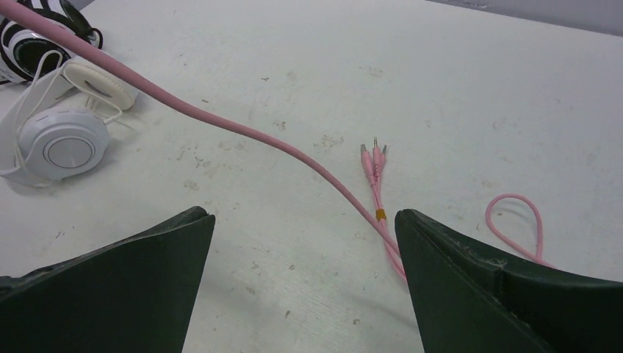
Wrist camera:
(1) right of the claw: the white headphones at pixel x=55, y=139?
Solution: No
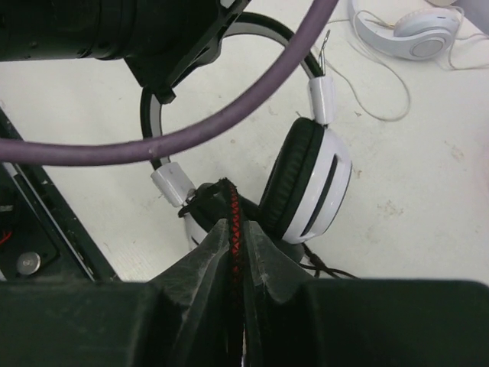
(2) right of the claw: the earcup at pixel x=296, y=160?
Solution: Yes
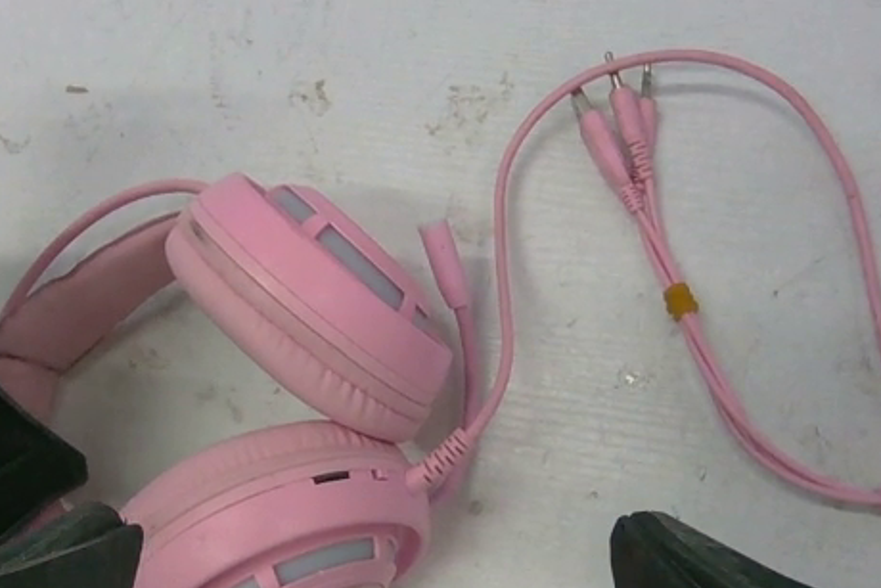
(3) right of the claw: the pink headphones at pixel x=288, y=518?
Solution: No
